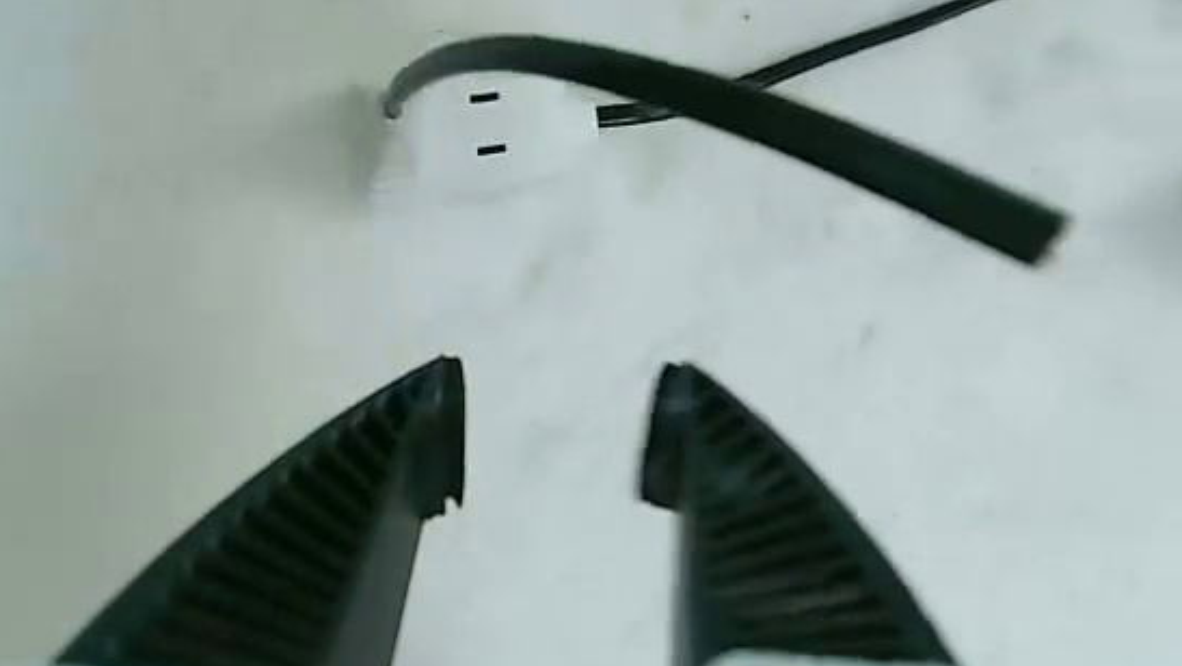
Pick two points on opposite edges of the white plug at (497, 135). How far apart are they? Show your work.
Physical size ≈ 5.0 cm
Opposite edges: (387, 135), (597, 135)
Size in the image = 597 - 387 = 210 px
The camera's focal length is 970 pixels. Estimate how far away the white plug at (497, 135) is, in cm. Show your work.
Depth = focal length · physical size / size in the image = 970 · 5.0 / 210 = 23.1 cm
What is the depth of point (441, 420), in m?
0.125
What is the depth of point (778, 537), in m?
0.098
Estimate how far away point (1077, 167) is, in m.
0.242
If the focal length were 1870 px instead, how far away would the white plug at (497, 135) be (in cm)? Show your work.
Depth = focal length · physical size / size in the image = 1870 · 5.0 / 210 = 44.5 cm
